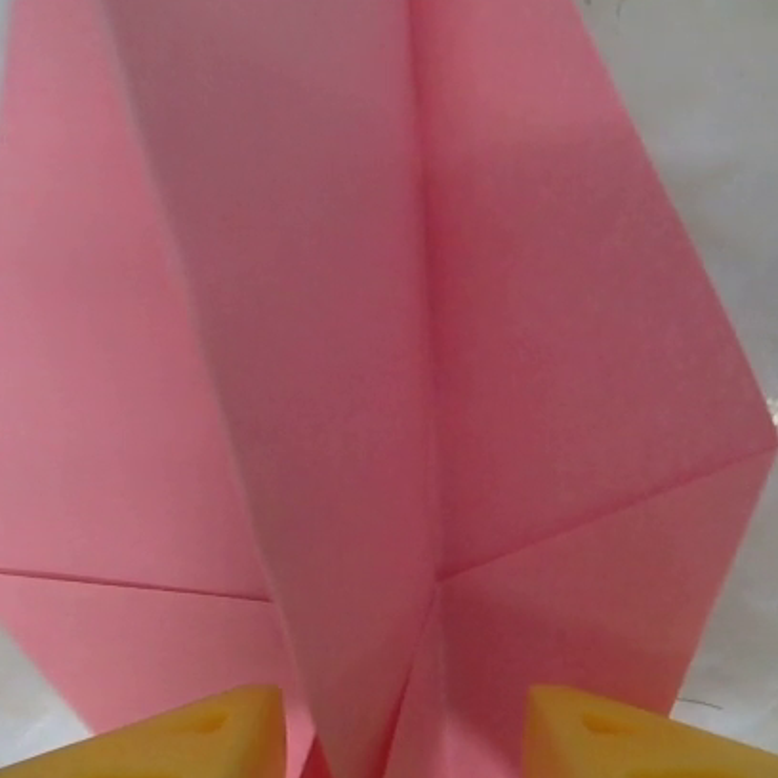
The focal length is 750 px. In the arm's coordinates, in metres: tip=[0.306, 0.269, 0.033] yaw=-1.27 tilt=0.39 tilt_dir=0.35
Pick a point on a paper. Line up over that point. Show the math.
Paper: pixel (359, 370)
Going straight down, the gripper lands at: (407, 685)
Offset right in the picture ≈ -0.006 m
Offset up in the picture ≈ 0.044 m
Picture right, in the arm's axes = (cos(yaw), sin(yaw)) = (cos(-1.27), sin(-1.27)) = (0.296, -0.955)
Picture up, in the arm's axes = (-sin(yaw), cos(yaw)) = (0.955, 0.296)
Move = offset right * picture right + offset up * picture up = -0.006 * (0.296, -0.955) + 0.044 * (0.955, 0.296) = (0.040, 0.019) m
New position = tip + move = (0.306, 0.269) + (0.040, 0.019) = (0.346, 0.288) m
Length of the move = sqrt(0.040^2 + 0.019^2) = 0.044 m
Lined up before the move (within 0.02 m)? 0.044 >= 0.02, so no
